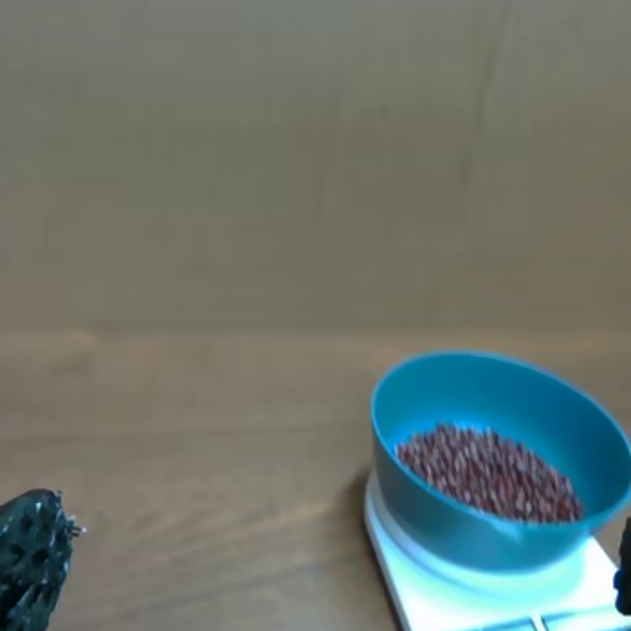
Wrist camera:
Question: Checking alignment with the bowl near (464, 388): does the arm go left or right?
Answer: right

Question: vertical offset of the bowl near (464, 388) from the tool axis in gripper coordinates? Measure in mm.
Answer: down 176 millimeters

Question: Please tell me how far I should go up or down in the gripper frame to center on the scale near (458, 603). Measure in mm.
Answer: down 233 millimeters

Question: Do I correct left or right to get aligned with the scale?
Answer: right

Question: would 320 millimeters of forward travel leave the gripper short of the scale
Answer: no

